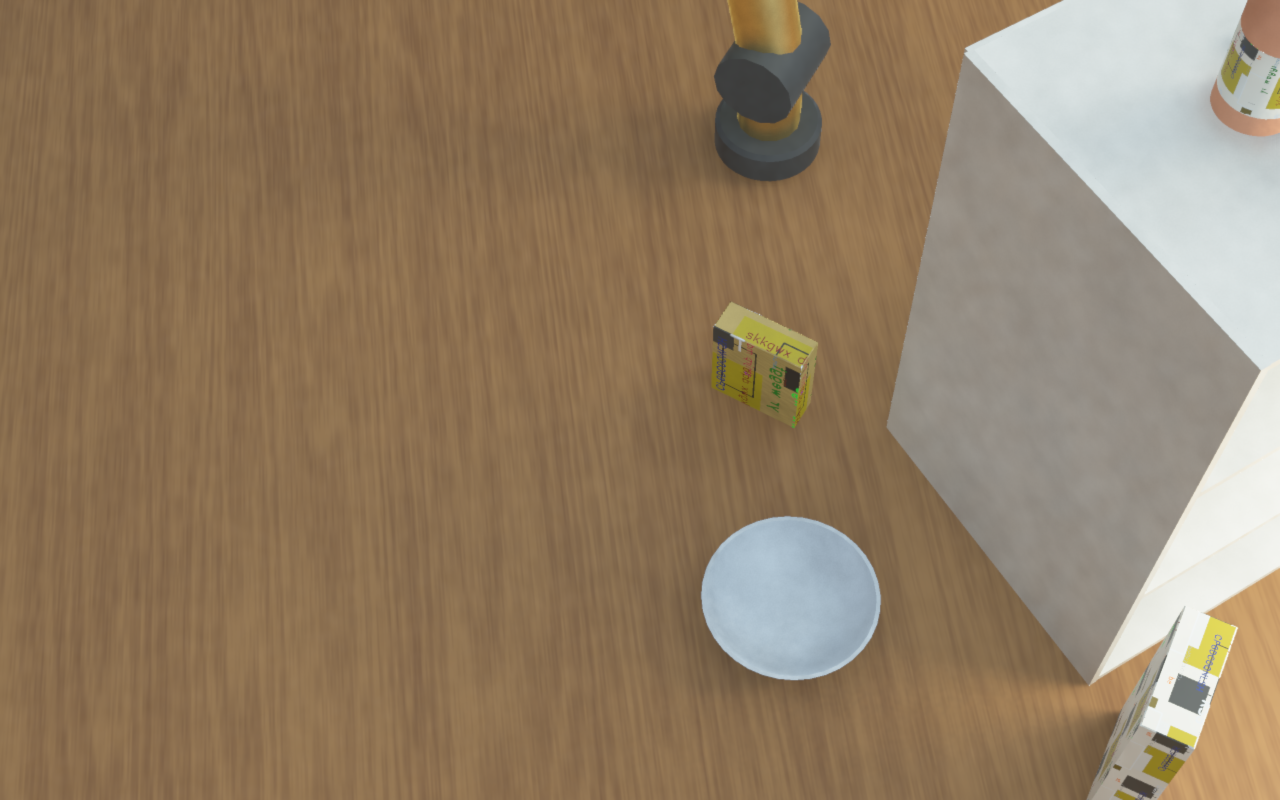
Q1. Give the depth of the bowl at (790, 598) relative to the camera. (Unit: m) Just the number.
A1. 1.31

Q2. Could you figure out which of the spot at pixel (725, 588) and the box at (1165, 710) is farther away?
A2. spot at pixel (725, 588)

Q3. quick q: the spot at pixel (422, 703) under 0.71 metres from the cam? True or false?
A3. false

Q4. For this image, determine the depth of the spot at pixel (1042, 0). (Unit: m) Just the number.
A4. 1.63

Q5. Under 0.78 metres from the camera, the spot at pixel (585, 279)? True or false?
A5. false

